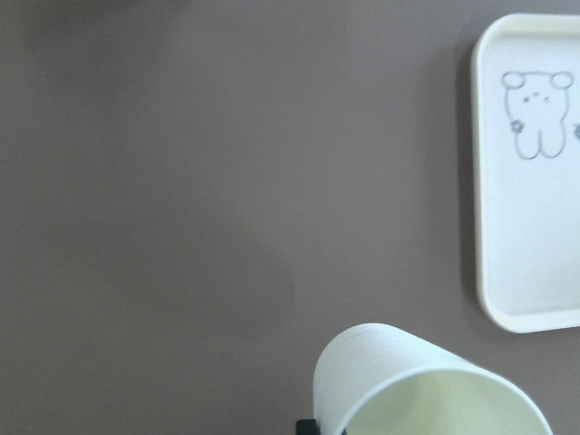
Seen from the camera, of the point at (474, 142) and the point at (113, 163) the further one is the point at (474, 142).
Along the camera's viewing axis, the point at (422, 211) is thirty centimetres out.
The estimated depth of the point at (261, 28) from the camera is twenty-eight centimetres.
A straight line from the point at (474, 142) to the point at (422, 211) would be six centimetres long.
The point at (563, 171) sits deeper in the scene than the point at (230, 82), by four centimetres.
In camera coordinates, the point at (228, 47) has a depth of twenty-seven centimetres.
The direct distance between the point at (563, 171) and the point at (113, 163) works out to thirty-two centimetres.
